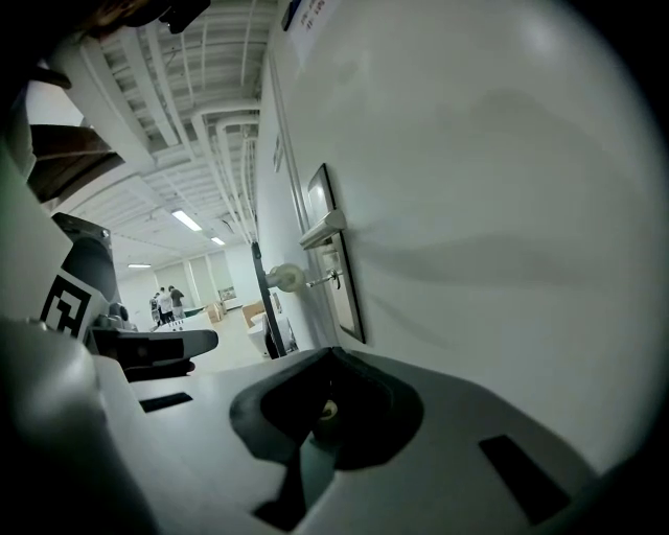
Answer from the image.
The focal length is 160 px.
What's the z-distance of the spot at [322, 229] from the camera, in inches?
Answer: around 6.6 inches
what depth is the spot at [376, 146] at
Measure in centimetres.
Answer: around 14.4 centimetres
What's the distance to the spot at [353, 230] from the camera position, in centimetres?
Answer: around 22.5 centimetres
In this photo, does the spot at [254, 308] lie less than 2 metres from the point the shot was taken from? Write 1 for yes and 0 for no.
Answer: 0
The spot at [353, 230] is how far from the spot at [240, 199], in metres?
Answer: around 2.734 metres
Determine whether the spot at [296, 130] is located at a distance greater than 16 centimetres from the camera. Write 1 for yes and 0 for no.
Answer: 1
